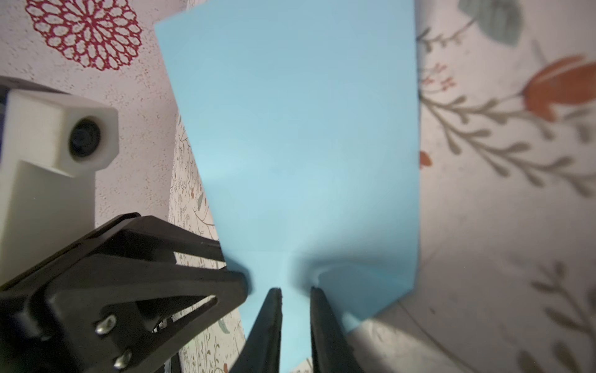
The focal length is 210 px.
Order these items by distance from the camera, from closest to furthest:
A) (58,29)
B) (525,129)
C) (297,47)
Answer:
(525,129) → (297,47) → (58,29)

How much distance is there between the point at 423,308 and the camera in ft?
0.211

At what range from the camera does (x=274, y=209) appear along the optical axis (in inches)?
3.91

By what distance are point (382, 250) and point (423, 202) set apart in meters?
0.021

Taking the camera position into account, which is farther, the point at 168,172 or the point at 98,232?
the point at 168,172

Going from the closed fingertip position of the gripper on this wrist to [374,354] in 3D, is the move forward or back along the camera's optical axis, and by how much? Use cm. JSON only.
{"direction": "back", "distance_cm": 1.8}

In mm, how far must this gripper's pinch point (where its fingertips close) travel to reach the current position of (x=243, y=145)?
70

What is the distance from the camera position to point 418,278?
0.066 m

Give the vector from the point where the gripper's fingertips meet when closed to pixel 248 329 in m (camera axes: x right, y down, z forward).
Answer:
(-0.029, 0.035, 0.034)

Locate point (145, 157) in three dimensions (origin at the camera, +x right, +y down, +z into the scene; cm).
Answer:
(-38.3, -5.6, 52.7)

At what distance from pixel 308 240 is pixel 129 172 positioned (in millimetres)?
594

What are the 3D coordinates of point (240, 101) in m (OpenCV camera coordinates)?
(-0.024, -0.032, 0.090)

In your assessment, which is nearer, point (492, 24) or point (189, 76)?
point (492, 24)

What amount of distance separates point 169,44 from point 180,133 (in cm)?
38.5

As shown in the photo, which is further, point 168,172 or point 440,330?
point 168,172

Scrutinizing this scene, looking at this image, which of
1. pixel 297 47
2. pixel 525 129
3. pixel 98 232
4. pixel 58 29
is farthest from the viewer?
pixel 58 29

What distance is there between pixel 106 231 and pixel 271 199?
0.112 metres

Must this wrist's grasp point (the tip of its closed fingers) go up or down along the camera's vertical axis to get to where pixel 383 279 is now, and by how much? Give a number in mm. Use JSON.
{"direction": "up", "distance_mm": 18}

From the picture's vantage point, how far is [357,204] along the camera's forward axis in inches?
3.14

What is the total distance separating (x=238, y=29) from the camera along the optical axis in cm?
8.3

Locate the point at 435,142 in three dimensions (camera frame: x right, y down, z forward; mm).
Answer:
(42, -11, 63)

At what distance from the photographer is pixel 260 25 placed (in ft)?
0.262

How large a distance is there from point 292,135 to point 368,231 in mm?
46

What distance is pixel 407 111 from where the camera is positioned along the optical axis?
0.225ft

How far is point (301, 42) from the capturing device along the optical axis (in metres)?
0.077

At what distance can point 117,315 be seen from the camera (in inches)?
3.94

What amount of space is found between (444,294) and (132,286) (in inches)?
4.83
